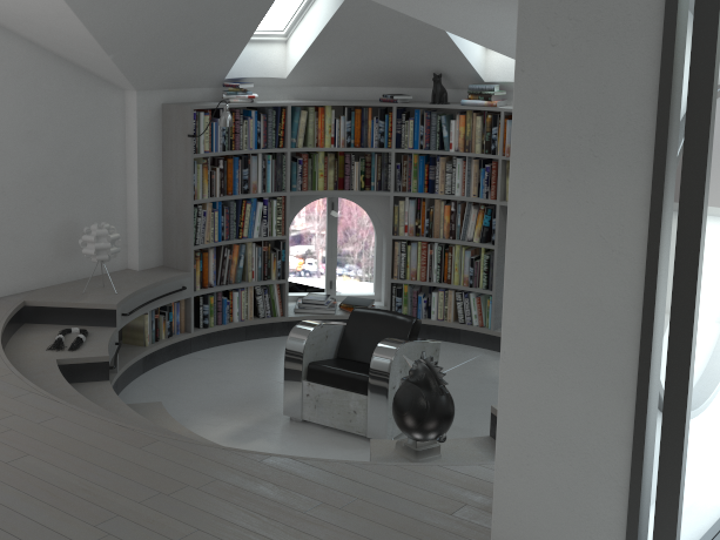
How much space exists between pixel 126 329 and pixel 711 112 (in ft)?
18.9

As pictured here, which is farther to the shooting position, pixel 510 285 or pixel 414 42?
pixel 414 42

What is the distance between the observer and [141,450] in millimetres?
4971

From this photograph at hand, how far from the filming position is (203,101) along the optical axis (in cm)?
868

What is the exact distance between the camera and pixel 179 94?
27.9ft

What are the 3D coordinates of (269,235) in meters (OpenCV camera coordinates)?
(-0.78, -0.30, 8.95)

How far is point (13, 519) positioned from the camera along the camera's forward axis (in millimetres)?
4239

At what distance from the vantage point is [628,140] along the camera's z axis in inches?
140

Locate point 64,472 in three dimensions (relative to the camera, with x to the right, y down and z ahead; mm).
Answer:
(-1341, 918, 4692)

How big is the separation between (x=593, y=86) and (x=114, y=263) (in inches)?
221

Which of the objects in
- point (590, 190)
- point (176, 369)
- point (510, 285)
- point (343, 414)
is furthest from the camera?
point (176, 369)

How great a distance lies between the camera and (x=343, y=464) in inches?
194

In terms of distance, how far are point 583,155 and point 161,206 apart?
17.9ft

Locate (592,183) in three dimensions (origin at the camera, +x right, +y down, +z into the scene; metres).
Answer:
(0.80, -0.30, 3.65)

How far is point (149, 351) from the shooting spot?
321 inches

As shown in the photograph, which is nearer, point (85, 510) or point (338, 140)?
point (85, 510)

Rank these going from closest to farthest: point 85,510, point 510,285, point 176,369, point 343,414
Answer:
1. point 510,285
2. point 85,510
3. point 343,414
4. point 176,369

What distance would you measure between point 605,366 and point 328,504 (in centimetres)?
142

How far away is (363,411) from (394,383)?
0.95ft

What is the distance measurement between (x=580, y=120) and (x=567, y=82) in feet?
0.45

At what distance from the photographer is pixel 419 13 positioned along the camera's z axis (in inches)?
194

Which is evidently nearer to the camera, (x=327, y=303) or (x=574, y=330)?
(x=574, y=330)

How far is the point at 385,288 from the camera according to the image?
9.59m
